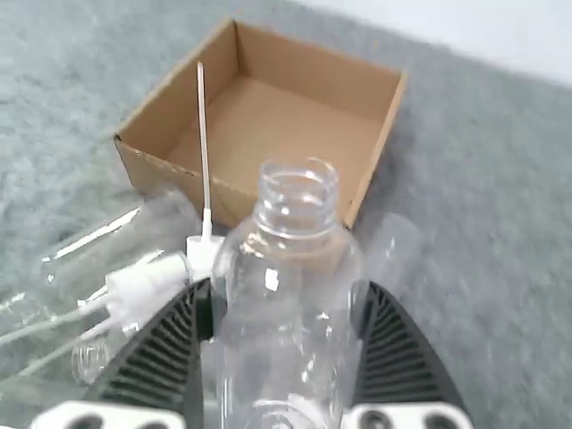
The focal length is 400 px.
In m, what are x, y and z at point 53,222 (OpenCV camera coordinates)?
(-0.158, 0.005, 0.265)

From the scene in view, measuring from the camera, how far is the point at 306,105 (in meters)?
0.352

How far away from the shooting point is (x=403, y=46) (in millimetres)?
426

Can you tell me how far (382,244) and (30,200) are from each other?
0.240 metres

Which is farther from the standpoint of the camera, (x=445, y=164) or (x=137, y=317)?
(x=445, y=164)

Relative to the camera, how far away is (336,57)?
1.038 ft

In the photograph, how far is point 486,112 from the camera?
1.226 ft

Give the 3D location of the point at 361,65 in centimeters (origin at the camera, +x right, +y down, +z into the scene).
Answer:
(5.2, -11.6, 31.4)

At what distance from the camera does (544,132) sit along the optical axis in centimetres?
36.4

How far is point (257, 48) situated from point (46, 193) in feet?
0.642

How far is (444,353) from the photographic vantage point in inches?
9.35

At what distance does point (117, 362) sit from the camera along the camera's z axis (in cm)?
8.7

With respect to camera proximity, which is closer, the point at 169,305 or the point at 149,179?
the point at 169,305

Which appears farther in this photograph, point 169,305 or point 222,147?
point 222,147

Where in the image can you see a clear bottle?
(291, 269)

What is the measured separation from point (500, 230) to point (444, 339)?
102mm

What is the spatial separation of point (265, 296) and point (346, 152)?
8.90 inches

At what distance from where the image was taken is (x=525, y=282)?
0.271 metres

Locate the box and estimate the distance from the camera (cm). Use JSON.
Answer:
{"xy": [267, 115], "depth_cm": 34.1}
